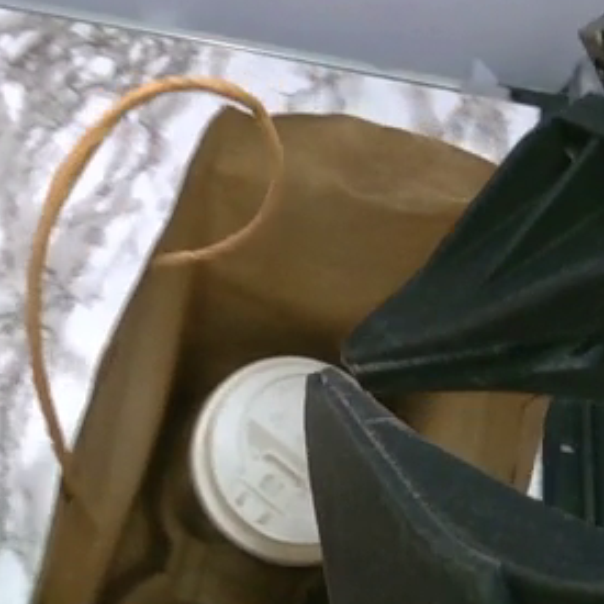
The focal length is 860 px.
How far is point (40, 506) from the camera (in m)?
0.494
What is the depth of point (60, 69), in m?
0.664
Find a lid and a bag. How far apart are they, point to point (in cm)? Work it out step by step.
Lid: pixel (249, 433), depth ≈ 36.9 cm
Bag: pixel (372, 192), depth ≈ 31.4 cm
Difference across the image ≈ 10.6 cm
Depth difference = 36.9 − 31.4 = 5.5 cm
Distance = √(difference across the image² + depth difference²) = √(10.6² + 5.5²) = 11.9 cm
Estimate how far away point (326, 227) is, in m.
0.340
